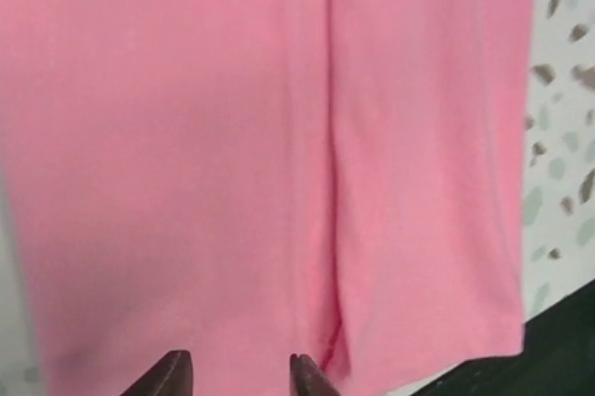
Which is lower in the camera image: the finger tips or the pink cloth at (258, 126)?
The finger tips.
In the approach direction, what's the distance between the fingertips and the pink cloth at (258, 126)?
93 mm forward.
